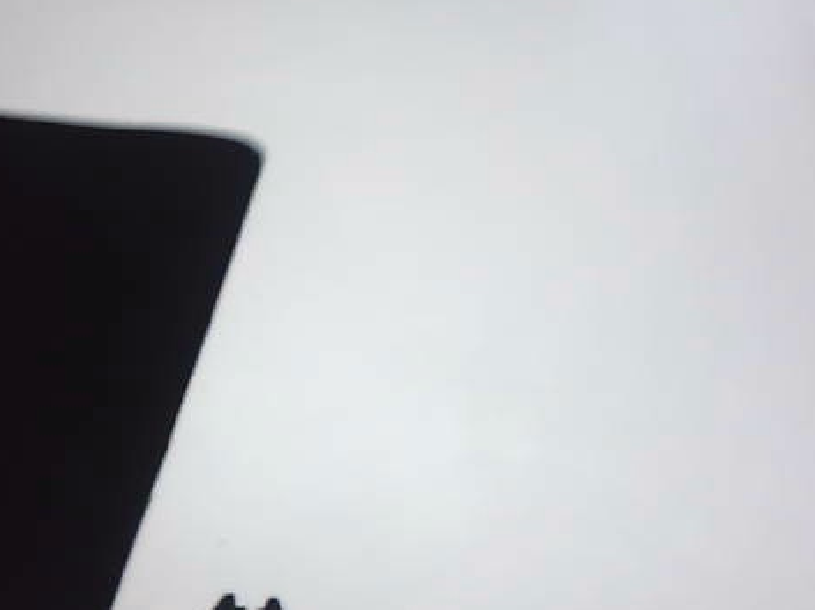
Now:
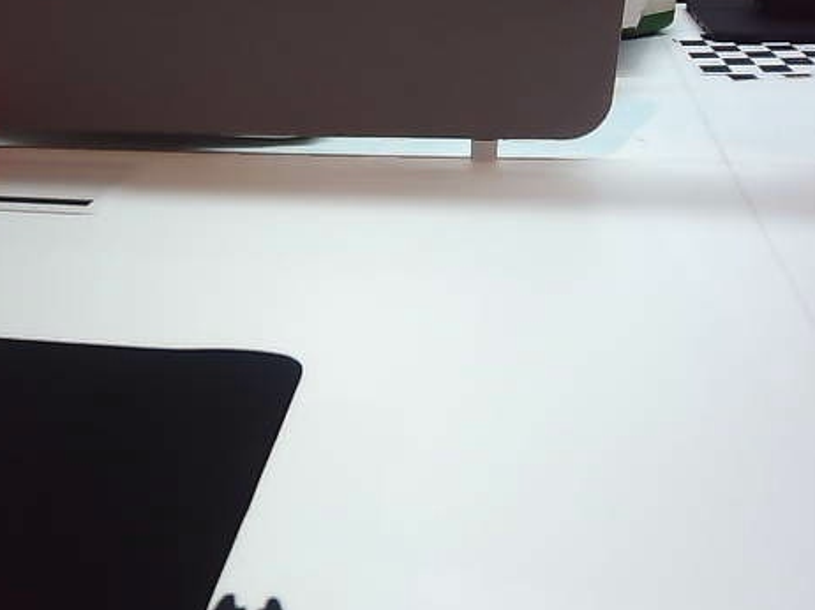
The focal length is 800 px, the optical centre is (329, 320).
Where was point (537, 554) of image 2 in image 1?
[507, 382]
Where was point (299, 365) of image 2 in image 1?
[257, 155]
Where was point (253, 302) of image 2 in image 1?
[202, 65]
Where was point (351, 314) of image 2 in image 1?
[316, 86]
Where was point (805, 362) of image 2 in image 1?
[804, 163]
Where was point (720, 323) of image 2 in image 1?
[721, 111]
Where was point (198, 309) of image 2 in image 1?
[138, 72]
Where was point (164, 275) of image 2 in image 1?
[96, 24]
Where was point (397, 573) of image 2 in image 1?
[363, 402]
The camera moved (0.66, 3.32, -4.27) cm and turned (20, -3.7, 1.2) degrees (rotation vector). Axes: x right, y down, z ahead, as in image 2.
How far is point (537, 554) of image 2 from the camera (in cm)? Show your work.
Same point in image 1: (507, 382)
Lens distortion: small
Corrected for the turn = (507, 382) rotated by (-20, 3.7, -1.2) degrees = (587, 683)
Disparity in y = 683 - 554 = 129 px
Pixels from centre = 683 - 320 = 363 px
Depth = (focal length × move down - pixels from centre × move ahead) / disparity = (800 × 3.32 - 363 × (-4.27)) / 129 = (2656 - (-1550.01)) / 129 = 4206.01 / 129 = 32.6 cm
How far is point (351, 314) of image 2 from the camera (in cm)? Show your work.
Same point in image 1: (316, 86)
Lens distortion: small
Corrected for the turn = (316, 86) rotated by (-20, 3.7, -1.2) degrees = (366, 371)
Disparity in y = 371 - 314 = 57 px
Pixels from centre = 371 - 320 = 51 px
Depth = (focal length × move down - pixels from centre × move ahead) / disparity = (800 × 3.32 - 51 × (-4.27)) / 57 = (2656 - (-217.77)) / 57 = 2873.77 / 57 = 50.4 cm
